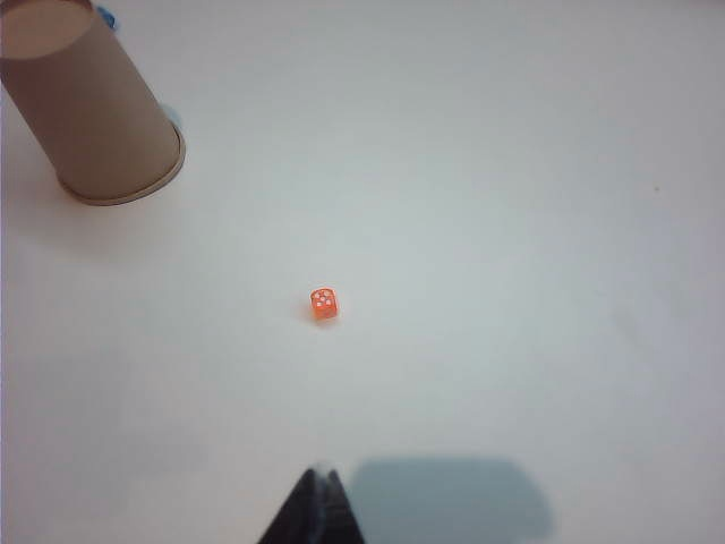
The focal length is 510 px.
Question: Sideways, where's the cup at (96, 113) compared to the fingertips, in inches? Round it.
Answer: 5 in to the left or so.

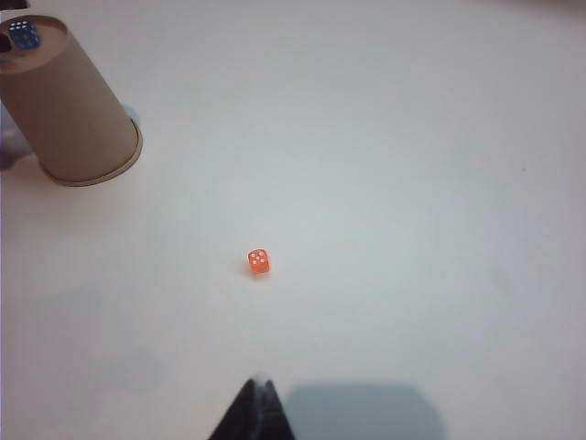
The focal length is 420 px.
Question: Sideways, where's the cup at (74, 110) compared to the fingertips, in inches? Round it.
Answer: 5 in to the left or so.

